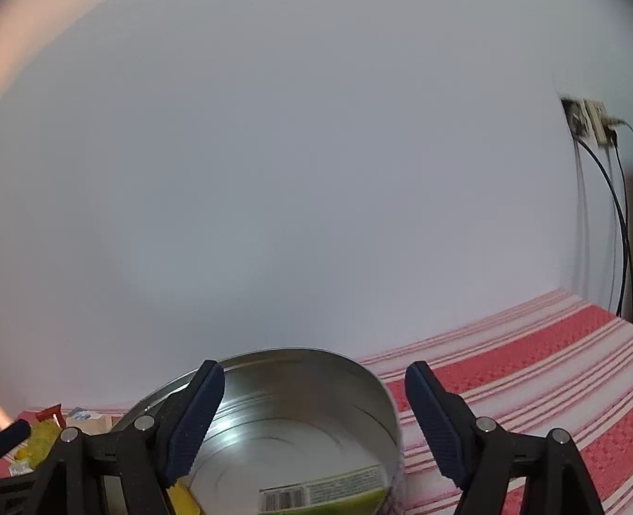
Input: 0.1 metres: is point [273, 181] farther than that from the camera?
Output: Yes.
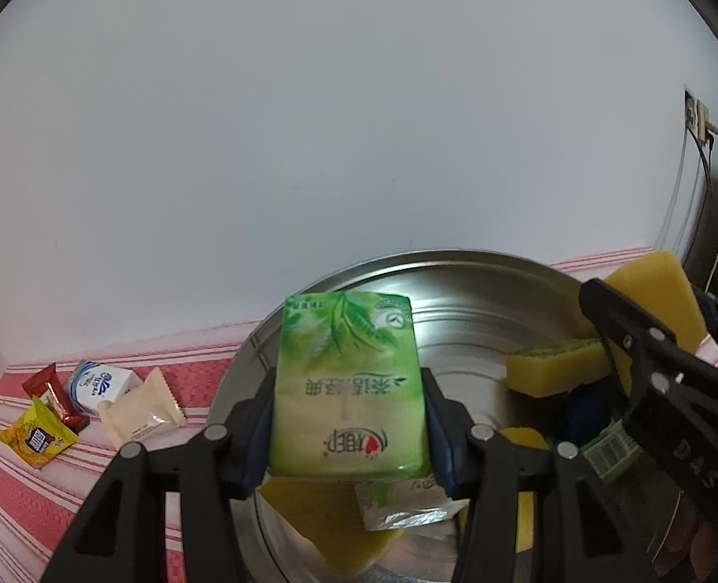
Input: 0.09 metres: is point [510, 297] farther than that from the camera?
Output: Yes.
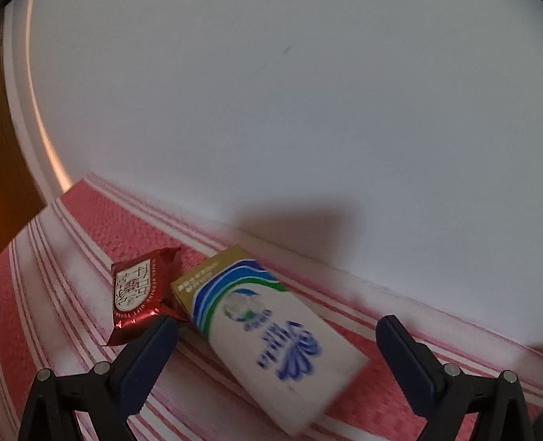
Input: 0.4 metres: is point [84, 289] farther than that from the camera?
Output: No.
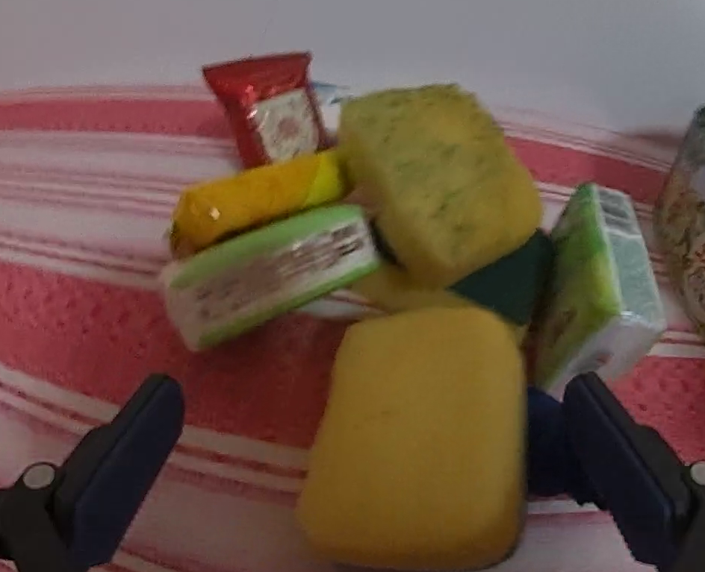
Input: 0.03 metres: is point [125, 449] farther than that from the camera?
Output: Yes.
